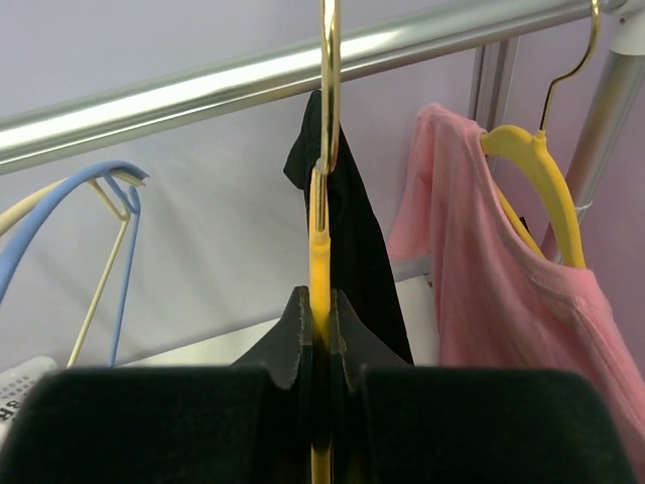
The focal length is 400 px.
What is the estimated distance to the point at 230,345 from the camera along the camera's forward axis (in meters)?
0.682

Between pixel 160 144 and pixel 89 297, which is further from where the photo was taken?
pixel 89 297

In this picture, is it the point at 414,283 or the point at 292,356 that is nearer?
the point at 292,356

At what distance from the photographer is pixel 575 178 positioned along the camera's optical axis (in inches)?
10.38

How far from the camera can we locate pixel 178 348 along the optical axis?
0.698 metres

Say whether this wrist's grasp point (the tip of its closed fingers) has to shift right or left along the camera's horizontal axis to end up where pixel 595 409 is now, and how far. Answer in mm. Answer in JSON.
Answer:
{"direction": "right", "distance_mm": 24}

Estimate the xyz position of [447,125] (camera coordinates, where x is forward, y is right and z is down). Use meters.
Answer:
(0.342, 0.106, -0.105)

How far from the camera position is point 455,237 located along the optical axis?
375 mm

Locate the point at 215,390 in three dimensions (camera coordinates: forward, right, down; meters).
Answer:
(0.033, -0.009, 0.012)

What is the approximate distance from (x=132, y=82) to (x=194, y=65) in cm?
5.9

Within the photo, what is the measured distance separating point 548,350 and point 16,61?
464 mm

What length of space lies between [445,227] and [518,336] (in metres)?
0.155

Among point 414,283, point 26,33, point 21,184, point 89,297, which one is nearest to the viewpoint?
point 26,33

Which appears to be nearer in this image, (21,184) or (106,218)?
(21,184)

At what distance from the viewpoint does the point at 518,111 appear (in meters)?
0.437

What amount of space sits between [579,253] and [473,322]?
192 millimetres

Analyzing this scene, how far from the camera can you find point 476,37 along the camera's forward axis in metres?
0.162

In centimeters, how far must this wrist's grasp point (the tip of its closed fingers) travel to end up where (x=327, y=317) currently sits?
3.7

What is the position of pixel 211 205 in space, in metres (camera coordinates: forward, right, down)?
(0.490, -0.143, -0.051)

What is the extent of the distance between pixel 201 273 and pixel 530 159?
0.470 meters

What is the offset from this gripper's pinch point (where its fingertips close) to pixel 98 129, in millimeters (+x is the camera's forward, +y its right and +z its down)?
(1, -86, -64)

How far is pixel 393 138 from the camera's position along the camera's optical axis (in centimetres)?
48.2

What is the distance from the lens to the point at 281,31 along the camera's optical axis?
0.361 meters

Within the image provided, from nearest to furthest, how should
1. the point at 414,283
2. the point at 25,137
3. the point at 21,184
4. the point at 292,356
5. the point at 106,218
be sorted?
the point at 292,356, the point at 25,137, the point at 21,184, the point at 106,218, the point at 414,283

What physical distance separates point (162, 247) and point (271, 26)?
1.011 ft

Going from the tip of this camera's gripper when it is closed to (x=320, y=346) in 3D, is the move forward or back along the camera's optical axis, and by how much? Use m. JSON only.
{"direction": "back", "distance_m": 0.054}

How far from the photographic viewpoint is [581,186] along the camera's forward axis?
264 millimetres
